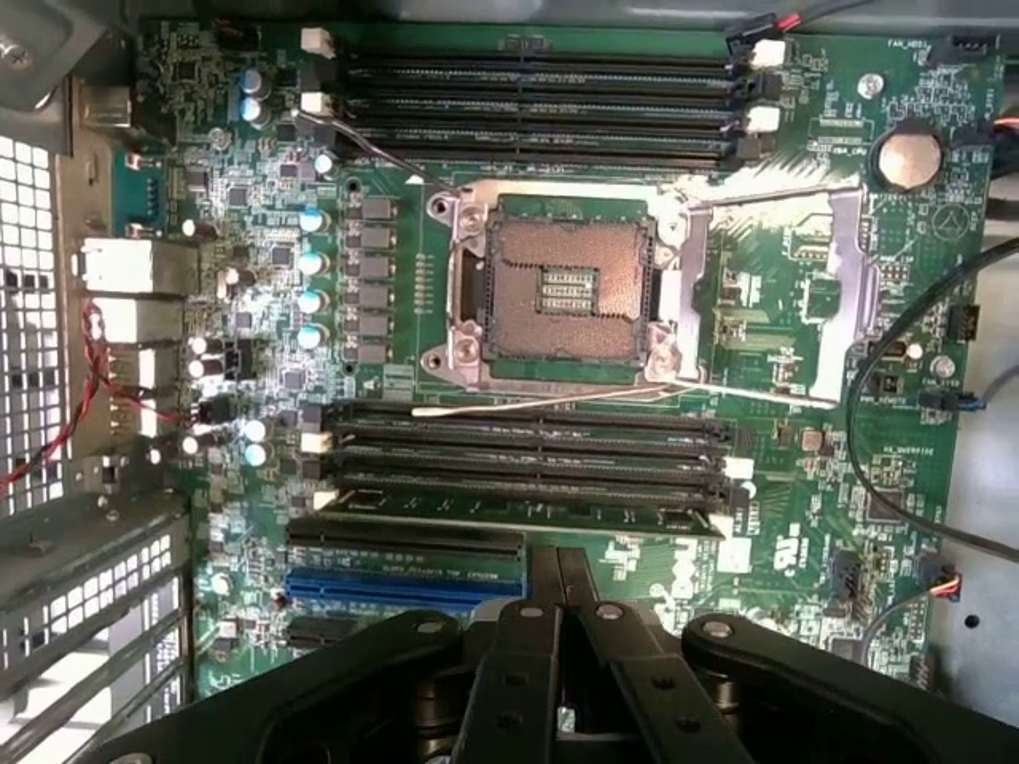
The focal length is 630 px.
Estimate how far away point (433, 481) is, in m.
0.235
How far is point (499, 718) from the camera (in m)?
0.076
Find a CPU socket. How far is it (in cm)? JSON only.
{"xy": [567, 295], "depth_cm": 22.5}
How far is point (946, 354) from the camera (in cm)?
21.9
